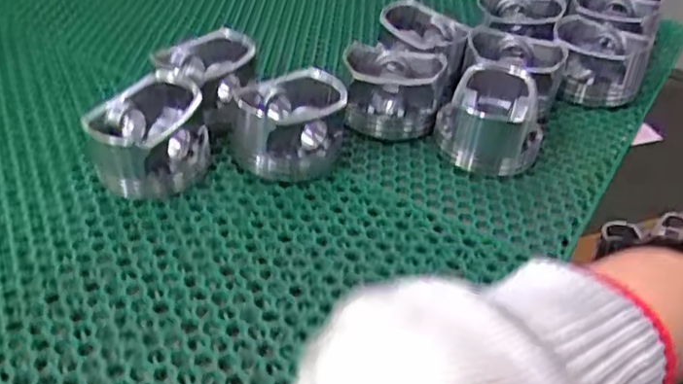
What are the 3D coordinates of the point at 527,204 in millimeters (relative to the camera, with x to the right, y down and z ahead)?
(125, 9, 437)

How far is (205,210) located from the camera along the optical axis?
1.347ft

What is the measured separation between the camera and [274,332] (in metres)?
0.341

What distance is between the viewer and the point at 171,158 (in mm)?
414

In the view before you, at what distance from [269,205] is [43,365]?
16.3 centimetres

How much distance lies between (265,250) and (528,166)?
0.200 metres

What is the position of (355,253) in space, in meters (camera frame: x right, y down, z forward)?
(0.008, 0.037, 0.389)

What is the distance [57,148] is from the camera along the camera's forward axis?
453 mm

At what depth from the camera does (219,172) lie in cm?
43.9

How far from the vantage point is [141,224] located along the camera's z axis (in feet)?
1.300

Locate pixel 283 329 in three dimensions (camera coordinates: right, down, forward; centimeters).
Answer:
(-3.1, 7.3, 34.4)

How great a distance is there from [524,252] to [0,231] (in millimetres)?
319

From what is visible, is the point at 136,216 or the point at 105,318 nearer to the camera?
the point at 105,318

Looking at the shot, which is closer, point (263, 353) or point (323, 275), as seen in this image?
point (263, 353)

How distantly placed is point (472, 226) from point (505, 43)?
0.198 meters

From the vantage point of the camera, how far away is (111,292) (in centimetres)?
35.5

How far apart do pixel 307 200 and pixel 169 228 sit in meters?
0.089

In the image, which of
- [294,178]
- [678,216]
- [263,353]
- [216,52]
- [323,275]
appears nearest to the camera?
[263,353]

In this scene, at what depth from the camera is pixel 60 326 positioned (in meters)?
0.335

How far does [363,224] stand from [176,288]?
12.2 cm

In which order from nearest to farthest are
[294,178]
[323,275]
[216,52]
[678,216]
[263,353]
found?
[263,353] < [323,275] < [294,178] < [216,52] < [678,216]

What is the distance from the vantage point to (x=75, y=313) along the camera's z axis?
342mm

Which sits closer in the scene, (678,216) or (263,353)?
(263,353)
